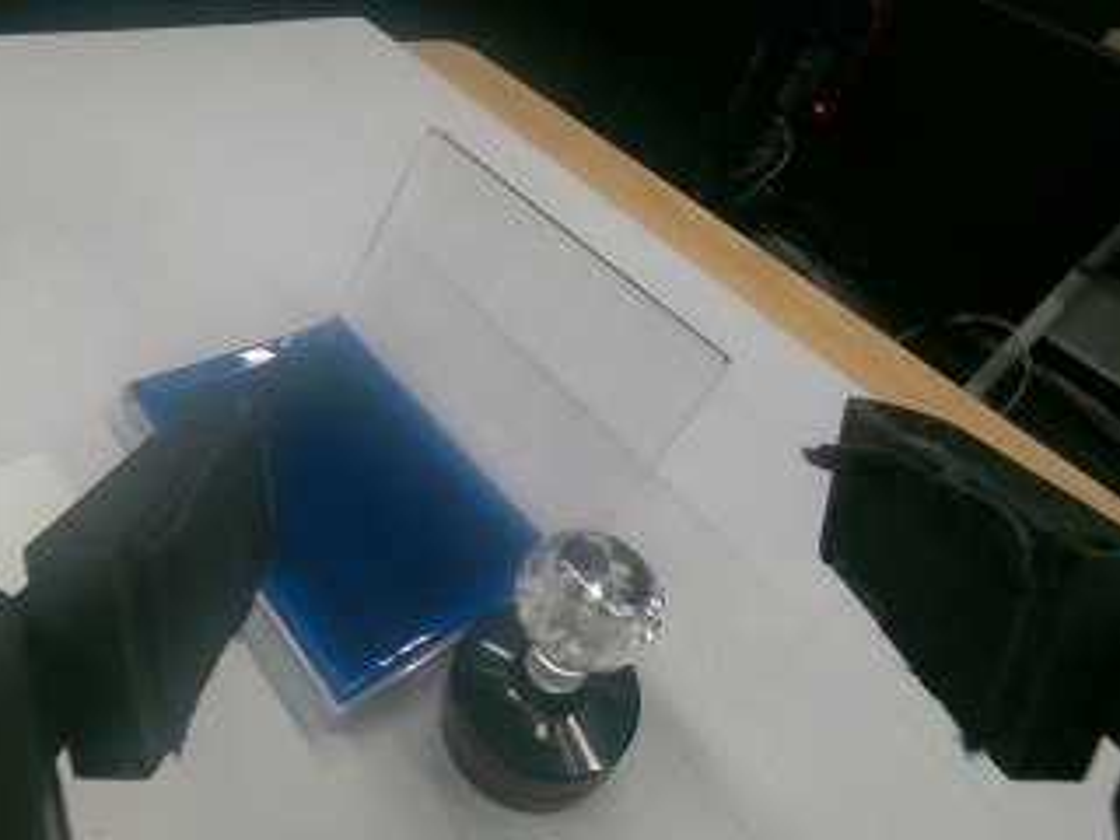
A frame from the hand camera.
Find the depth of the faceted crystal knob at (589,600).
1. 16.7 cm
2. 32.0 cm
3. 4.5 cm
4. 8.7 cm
1.
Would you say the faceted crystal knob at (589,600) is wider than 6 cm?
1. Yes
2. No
2.
